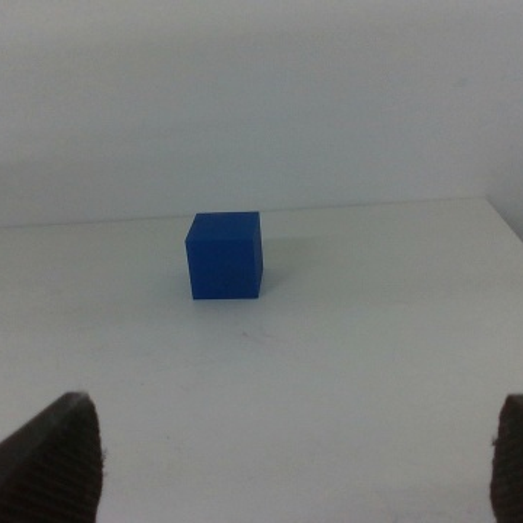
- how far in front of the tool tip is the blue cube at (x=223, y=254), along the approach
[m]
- 0.347 metres
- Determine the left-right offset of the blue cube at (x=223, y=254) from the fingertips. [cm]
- 3.6 centimetres left
